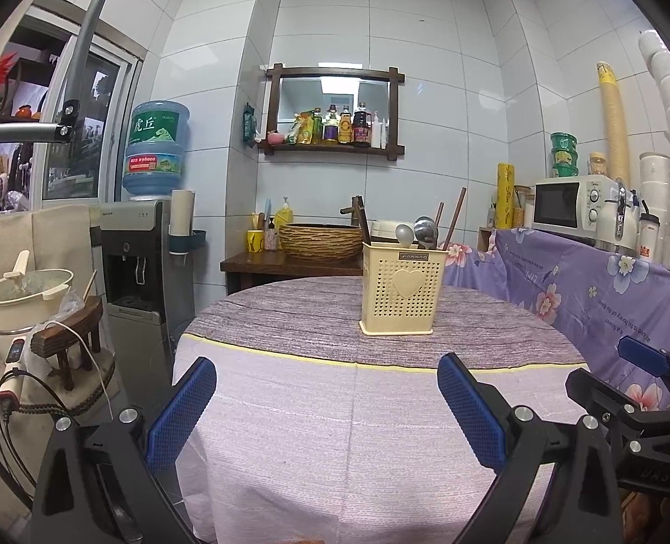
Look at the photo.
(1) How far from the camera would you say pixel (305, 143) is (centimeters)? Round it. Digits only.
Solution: 130
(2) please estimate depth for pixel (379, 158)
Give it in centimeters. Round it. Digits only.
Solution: 140
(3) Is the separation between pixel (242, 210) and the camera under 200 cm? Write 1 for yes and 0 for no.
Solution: 1
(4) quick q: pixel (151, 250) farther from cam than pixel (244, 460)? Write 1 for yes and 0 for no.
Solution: 1
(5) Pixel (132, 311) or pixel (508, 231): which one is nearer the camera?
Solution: pixel (132, 311)
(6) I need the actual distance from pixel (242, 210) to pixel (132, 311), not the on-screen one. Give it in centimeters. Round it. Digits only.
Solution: 70
